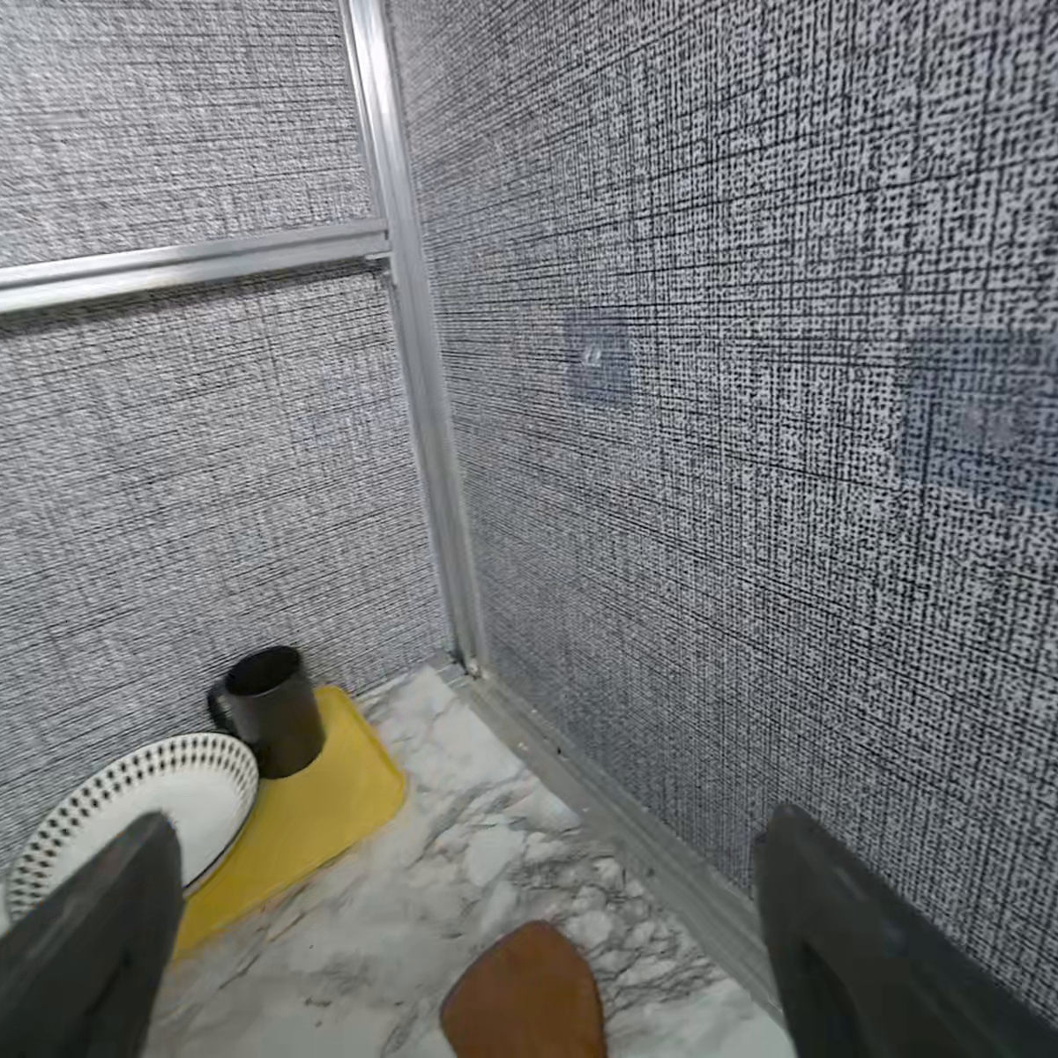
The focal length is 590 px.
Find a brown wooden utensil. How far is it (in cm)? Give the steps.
Location: (524, 1008)
Endpoints: (451, 989), (597, 989)
Size in pixels = 597 - 451 = 146 px
Physical size ≈ 9.7 cm
Depth = focal length * physical size / size in pixels = 590 * 9.7 / 146 = 39.2 cm
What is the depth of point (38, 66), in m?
0.467
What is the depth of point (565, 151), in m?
0.414
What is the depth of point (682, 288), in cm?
36.6
